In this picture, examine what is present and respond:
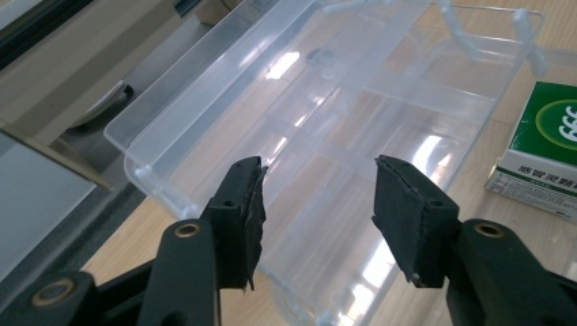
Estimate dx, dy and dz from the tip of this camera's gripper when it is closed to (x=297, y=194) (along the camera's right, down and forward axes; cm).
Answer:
(0.0, 3.2, 24.9)

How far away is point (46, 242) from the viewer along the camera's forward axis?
122.8cm

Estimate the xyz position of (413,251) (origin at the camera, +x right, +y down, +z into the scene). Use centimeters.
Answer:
(3.3, 2.3, 7.7)

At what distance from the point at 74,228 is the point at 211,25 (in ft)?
4.599

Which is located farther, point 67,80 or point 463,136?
point 67,80

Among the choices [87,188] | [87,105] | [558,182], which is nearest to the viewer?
[558,182]

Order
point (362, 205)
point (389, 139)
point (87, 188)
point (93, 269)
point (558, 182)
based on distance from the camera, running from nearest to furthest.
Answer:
point (558, 182) < point (362, 205) < point (389, 139) < point (93, 269) < point (87, 188)

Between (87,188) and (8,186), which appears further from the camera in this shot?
(87,188)

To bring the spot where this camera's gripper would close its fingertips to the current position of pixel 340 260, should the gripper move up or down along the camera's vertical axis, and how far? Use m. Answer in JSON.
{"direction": "down", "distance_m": 0.094}

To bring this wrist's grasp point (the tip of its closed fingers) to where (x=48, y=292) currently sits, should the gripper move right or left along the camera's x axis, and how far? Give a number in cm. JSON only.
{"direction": "left", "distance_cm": 5.1}

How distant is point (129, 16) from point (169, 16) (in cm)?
17.6

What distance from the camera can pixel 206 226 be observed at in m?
0.071

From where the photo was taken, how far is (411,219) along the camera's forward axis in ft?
0.258

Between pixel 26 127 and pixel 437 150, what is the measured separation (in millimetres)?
1346

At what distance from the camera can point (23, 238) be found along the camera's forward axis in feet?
3.833

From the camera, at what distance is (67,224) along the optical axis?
1.268 metres

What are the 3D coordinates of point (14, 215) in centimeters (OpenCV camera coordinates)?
(-104.5, 20.0, 111.5)

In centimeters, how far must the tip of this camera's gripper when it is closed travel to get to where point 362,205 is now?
23.4

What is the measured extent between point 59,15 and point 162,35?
58.7cm

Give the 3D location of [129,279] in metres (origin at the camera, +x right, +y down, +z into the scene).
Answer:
(-0.034, 0.025, 0.063)

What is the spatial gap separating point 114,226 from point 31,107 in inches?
21.24

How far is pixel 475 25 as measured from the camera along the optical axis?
0.442m

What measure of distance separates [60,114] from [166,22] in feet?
1.920

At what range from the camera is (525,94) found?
1.172ft

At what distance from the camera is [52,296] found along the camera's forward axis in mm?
50

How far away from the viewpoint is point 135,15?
1.209 metres

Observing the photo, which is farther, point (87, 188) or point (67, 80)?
point (87, 188)
